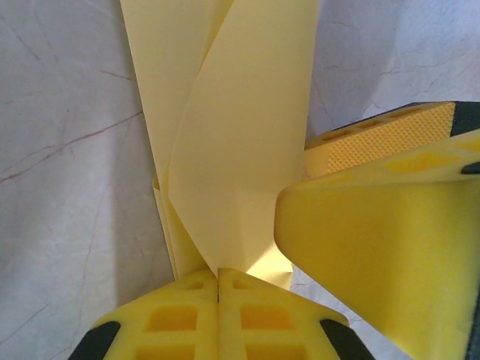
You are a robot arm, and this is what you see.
<question>From the wrist camera view, how far is the paper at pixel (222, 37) from the fingertips? No need to be exact.</question>
<answer>Straight-line range from the fingertips to the paper: 0.07 metres.</answer>
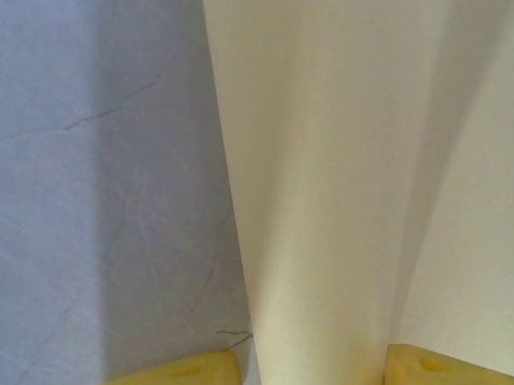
<question>From the wrist camera view, how far is the paper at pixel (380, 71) from the fingertips? No need to be exact.</question>
<answer>Straight-line range from the fingertips to the paper: 0.07 metres.</answer>
